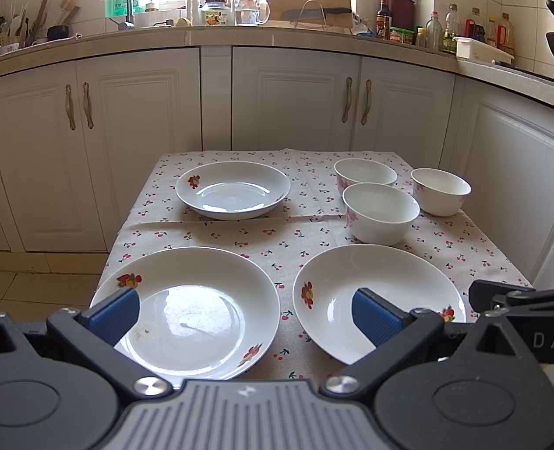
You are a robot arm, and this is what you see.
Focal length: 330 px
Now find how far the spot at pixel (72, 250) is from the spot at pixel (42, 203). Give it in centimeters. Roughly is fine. 22 centimetres
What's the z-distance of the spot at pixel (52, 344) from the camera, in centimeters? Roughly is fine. 8 centimetres
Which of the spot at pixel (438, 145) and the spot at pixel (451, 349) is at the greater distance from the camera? the spot at pixel (438, 145)
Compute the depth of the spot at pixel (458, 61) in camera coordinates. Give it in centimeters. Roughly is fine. 84 centimetres
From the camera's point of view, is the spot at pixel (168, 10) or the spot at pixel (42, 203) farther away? the spot at pixel (168, 10)
